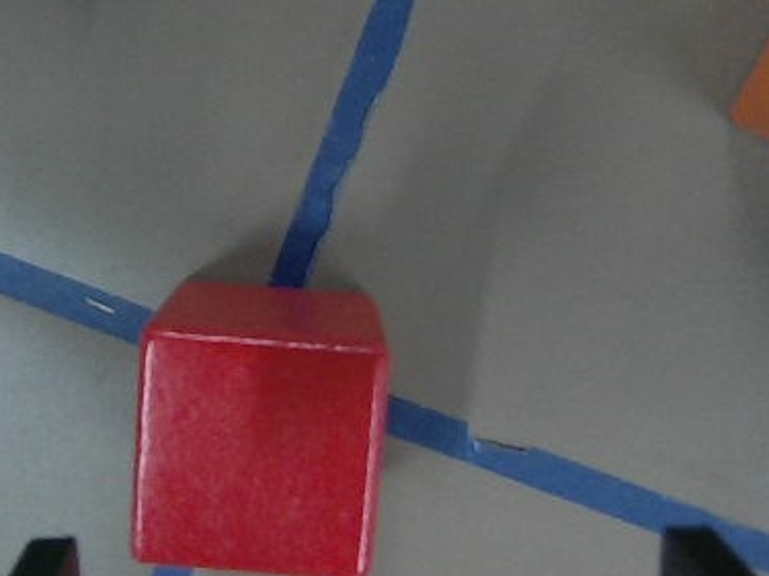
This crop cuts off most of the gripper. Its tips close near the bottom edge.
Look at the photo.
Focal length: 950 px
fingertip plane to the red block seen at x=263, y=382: 29 mm
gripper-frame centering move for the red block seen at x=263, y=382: left by 18 mm / up by 20 mm
